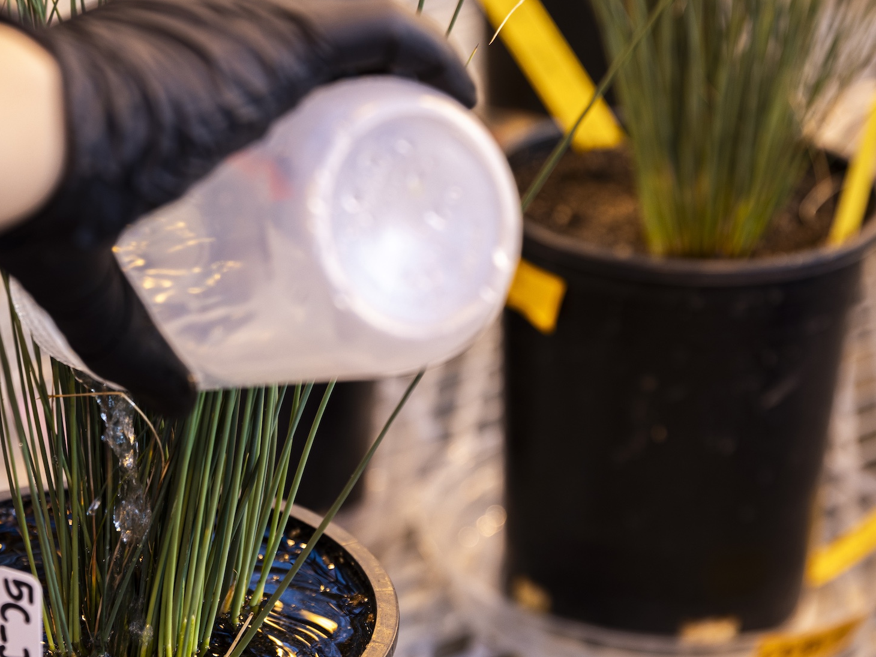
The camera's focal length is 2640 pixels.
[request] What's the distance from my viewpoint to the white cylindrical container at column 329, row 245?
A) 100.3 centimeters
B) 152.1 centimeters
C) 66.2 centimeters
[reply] C
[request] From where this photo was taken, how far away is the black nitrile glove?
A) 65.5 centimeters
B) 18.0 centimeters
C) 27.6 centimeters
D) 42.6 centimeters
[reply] A
